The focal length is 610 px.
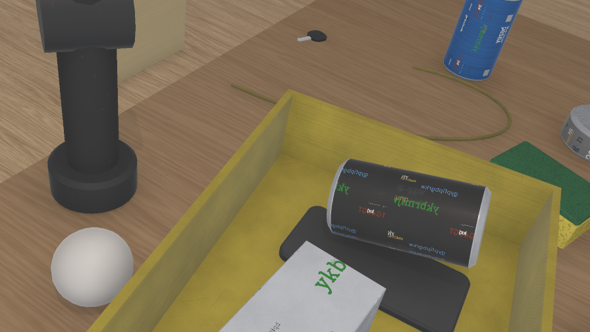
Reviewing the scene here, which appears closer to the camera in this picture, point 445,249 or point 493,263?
point 445,249

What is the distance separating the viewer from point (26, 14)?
221.4 cm

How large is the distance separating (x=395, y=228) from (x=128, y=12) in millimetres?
254

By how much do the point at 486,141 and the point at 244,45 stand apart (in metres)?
0.32

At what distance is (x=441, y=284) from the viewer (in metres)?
0.51

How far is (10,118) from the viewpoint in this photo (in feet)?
5.76

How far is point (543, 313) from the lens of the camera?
41.5cm

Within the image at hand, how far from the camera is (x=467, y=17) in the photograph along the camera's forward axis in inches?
30.06

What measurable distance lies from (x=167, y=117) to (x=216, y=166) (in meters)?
0.09

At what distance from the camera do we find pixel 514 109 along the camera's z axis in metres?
0.77

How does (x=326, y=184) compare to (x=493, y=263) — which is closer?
(x=493, y=263)

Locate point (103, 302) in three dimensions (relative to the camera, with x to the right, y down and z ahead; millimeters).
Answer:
(-135, 96, 428)

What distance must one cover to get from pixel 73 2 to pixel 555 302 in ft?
1.49

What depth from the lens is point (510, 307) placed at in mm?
510

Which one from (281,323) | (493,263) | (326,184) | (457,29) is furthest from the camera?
(457,29)

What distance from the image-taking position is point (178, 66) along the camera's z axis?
211.4cm

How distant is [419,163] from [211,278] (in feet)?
0.71

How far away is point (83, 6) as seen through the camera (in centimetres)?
40.7

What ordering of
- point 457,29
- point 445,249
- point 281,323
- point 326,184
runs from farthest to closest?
point 457,29 > point 326,184 > point 445,249 > point 281,323

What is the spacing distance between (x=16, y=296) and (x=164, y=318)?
109 mm

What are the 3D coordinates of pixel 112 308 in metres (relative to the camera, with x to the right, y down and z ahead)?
(-0.108, 0.085, 0.361)

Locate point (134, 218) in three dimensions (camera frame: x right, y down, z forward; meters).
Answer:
(-0.137, 0.045, 0.521)
